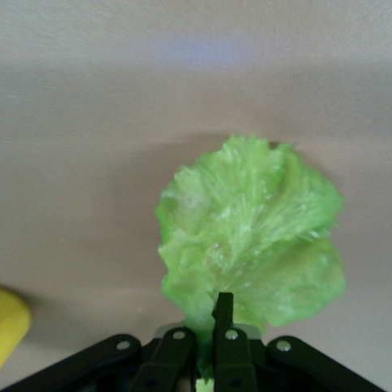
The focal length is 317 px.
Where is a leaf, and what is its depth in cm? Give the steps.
Pixel: (250, 237)
Opposite edges: (168, 299), (330, 181)
Apparent span = sqrt((330 - 168)^2 + (299 - 181)^2) = 200 px
Physical span ≈ 9.7 cm
Distance from the camera = focal length * physical span / apparent span = 317 * 9.7 / 200 = 15.4 cm
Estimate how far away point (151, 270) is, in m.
0.196
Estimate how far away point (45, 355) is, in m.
0.230
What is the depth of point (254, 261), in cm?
15.0
